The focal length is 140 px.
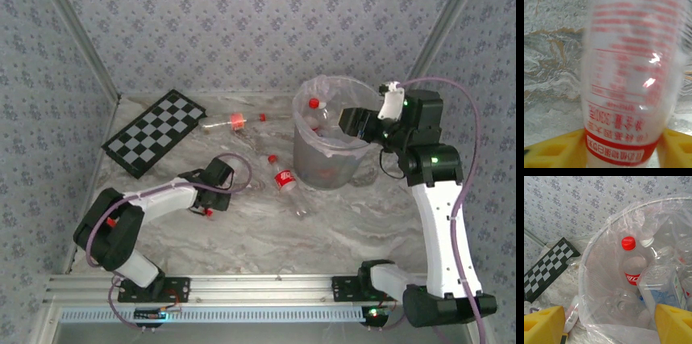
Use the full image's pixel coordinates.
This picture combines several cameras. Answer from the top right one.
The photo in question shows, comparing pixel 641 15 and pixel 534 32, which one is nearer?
pixel 641 15

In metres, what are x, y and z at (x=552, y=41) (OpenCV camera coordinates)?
(-0.043, -0.033, 0.112)

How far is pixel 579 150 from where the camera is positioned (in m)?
0.076

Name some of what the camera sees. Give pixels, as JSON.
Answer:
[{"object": "clear plastic bottle", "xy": [632, 70]}]

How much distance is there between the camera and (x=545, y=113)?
0.119 m

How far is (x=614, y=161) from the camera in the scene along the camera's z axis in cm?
7.6

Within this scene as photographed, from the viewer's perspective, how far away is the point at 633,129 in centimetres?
7.3

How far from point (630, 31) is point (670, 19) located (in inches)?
1.19

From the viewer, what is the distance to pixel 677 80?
9.7 centimetres

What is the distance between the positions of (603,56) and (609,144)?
52 mm

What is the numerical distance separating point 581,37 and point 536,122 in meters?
0.081

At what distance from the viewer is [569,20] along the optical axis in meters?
0.109

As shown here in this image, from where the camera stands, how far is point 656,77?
8.6cm

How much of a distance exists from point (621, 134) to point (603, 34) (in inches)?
2.54

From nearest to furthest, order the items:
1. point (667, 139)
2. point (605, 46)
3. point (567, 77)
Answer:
point (667, 139) < point (605, 46) < point (567, 77)

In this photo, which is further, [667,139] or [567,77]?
[567,77]

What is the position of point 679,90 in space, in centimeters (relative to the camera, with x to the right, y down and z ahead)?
(5.5, 0.5, 10.0)

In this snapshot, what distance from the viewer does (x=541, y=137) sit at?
121mm
